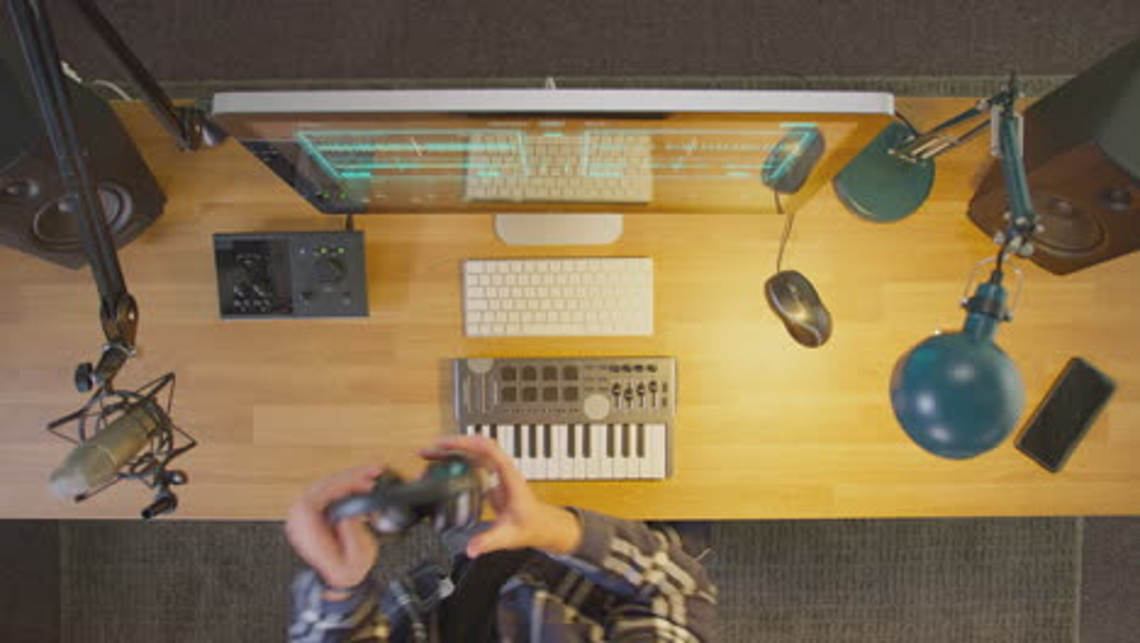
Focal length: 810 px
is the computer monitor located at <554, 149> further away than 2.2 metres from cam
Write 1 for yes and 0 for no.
0

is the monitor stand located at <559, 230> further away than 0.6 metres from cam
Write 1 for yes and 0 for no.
1

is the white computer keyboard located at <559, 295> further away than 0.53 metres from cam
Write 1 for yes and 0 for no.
1

